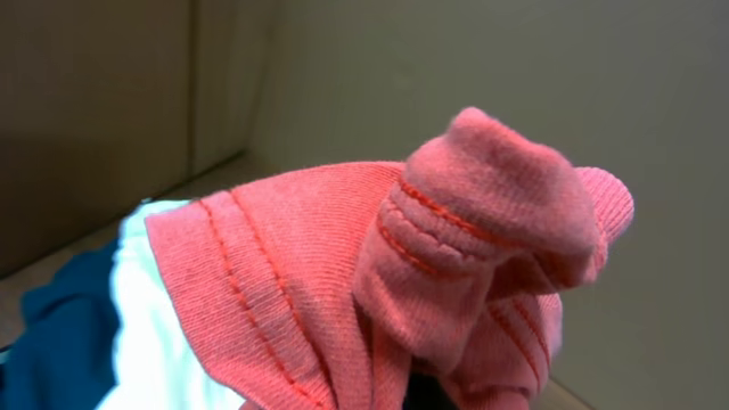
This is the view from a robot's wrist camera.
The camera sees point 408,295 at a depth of 0.069 m.
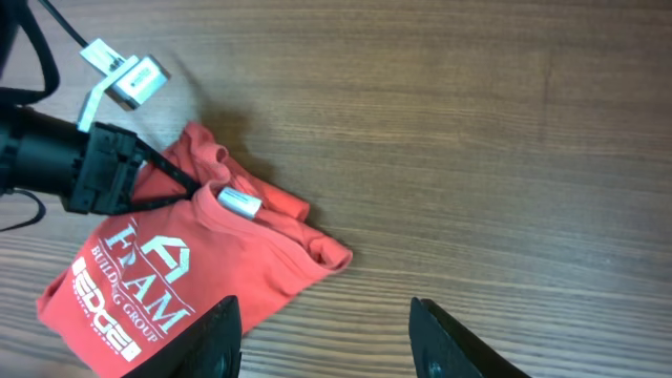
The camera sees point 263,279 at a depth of 0.302 m.
